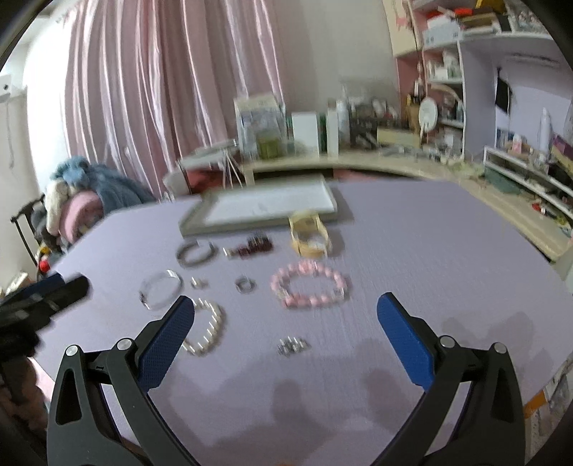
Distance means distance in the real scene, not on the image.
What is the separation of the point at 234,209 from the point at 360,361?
404mm

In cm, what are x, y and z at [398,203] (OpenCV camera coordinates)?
(23.8, -6.3, 42.7)

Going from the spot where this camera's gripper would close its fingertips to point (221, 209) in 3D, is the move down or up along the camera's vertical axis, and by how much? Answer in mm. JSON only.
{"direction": "up", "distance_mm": 91}

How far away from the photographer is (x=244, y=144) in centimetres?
86.2

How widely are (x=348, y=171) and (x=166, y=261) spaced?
73.8cm

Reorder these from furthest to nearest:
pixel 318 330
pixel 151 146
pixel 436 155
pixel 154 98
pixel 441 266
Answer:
pixel 151 146
pixel 154 98
pixel 436 155
pixel 441 266
pixel 318 330

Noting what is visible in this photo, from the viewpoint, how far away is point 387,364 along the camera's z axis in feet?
0.530

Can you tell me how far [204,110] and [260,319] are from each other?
1.155 m

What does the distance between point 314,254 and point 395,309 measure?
0.697 ft

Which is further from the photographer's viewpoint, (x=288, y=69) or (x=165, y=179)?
(x=288, y=69)

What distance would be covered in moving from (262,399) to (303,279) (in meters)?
0.157

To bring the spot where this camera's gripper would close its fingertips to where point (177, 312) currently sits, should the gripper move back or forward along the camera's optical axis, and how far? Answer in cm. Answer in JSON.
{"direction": "back", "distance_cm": 4.0}

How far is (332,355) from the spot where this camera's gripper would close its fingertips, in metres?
0.103

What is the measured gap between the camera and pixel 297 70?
97.4 centimetres

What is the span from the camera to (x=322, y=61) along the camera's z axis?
94.6 cm

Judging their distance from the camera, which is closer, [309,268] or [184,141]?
[309,268]

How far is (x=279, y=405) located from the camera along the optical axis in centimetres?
14.4

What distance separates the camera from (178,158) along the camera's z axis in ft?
3.690

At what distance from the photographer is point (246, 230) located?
38.5 cm

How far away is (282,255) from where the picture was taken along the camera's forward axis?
324 mm

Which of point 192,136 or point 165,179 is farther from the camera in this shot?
point 192,136

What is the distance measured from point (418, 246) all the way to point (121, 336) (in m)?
0.449

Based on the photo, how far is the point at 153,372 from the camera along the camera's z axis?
0.203 ft

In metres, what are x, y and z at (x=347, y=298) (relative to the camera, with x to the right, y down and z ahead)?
(0.071, 0.075, 0.240)

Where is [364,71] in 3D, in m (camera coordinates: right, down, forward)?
(0.447, -0.929, 0.962)

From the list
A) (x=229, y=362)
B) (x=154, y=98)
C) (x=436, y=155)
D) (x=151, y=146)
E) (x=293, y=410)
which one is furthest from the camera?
(x=151, y=146)

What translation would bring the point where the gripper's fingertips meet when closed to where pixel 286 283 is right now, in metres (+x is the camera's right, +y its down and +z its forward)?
(-0.001, 0.027, 0.146)
